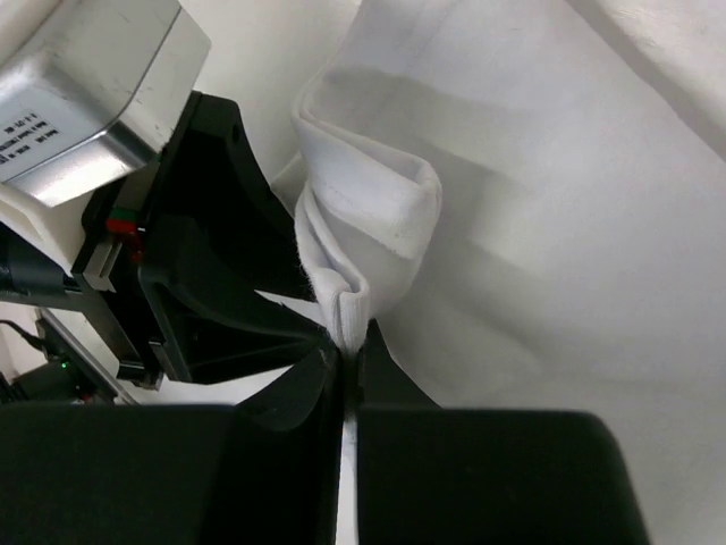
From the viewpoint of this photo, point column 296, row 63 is 207 millimetres away.
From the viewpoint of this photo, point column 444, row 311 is 203 millimetres away.
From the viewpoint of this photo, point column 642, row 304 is 154 millimetres away.
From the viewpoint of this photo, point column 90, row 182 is 98 millimetres away.
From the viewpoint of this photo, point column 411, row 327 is 215 millimetres away.
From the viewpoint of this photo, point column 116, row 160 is 92 millimetres away.
